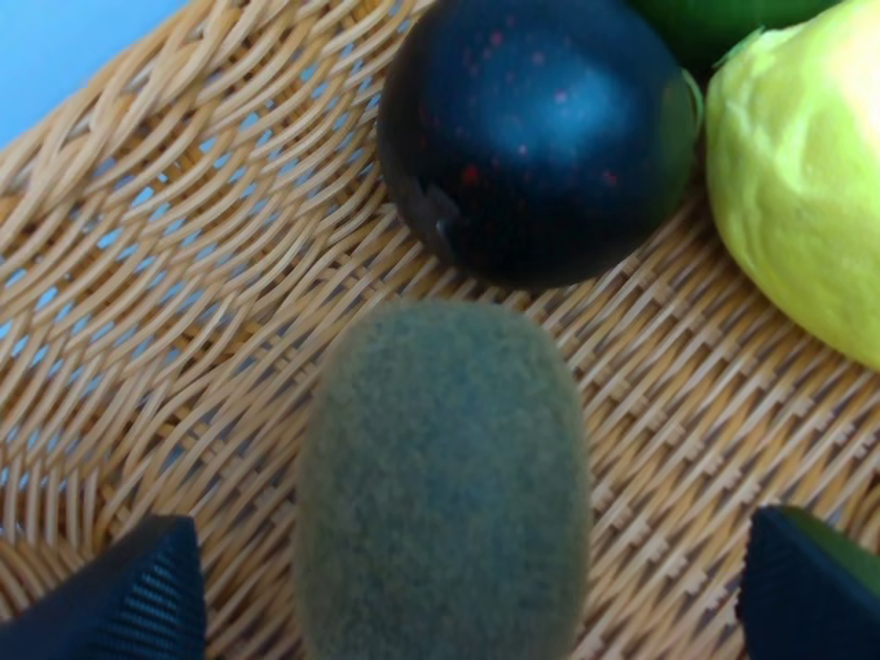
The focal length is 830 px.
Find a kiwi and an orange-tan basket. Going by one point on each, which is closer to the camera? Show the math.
Kiwi: at (440, 481), depth ≈ 13.3 cm
Orange-tan basket: at (167, 316), depth ≈ 17.3 cm
Depths: 13.3 < 17.3
Answer: kiwi
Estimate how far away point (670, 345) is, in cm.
19.0
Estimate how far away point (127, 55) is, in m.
0.150
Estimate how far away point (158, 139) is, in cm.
15.1
